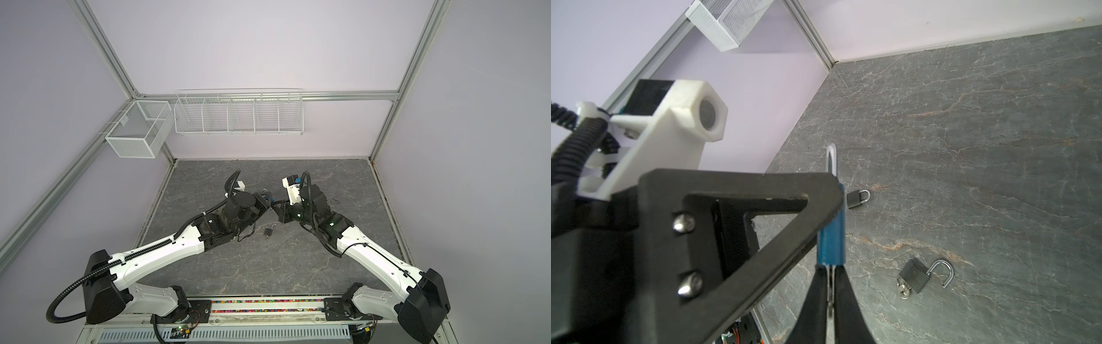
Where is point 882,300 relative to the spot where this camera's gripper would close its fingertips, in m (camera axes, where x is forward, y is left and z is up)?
(0.203, -0.081, -0.143)

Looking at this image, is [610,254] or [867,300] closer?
[610,254]

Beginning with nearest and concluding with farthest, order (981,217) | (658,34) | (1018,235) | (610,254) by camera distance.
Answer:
(610,254)
(1018,235)
(981,217)
(658,34)

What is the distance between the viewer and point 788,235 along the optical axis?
7.9 cm

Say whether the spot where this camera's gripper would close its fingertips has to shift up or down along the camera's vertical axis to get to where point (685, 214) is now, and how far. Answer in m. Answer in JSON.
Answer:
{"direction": "up", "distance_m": 0.033}

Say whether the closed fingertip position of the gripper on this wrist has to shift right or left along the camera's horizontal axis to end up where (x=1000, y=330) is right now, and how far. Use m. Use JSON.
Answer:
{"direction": "right", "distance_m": 0.193}

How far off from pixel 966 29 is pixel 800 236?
57.5 cm

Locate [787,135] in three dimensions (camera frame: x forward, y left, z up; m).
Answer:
(0.747, 0.163, 0.110)

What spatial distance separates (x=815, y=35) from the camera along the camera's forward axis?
0.718 m

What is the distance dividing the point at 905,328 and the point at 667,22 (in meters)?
0.773

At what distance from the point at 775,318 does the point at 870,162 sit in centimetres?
35.8

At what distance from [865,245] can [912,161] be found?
0.572 feet

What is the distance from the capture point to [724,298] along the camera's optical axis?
6.6 centimetres

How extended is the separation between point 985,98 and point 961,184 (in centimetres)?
16.4

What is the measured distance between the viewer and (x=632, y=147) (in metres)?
0.101

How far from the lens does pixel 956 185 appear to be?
0.311m

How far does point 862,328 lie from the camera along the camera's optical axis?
0.059m

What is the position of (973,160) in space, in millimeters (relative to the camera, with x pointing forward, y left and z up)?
(314, -233, 7)

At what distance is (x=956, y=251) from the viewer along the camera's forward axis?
273mm

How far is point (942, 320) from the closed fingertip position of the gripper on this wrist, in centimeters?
25.2

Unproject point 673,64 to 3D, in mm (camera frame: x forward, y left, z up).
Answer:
(504, 409, 249)

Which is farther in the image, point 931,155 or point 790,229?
point 931,155

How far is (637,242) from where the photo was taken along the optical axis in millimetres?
68

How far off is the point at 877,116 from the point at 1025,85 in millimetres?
265

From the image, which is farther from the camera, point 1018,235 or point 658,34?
point 658,34

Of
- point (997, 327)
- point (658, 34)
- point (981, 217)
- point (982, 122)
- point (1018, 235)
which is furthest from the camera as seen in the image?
point (658, 34)

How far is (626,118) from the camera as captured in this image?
0.362 feet
